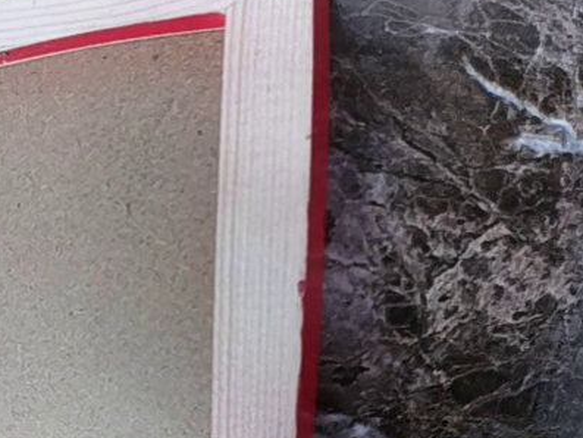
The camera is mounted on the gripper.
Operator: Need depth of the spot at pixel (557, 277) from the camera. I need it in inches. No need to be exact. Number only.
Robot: 4
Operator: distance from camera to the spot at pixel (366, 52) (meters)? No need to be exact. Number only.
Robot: 0.10
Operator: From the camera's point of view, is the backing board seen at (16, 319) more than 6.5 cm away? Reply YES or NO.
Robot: YES
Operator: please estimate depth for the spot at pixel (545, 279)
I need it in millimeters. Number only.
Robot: 91
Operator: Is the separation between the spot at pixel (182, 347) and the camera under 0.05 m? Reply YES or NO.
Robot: NO
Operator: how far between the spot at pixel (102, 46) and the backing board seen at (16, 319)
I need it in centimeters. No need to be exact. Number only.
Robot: 7
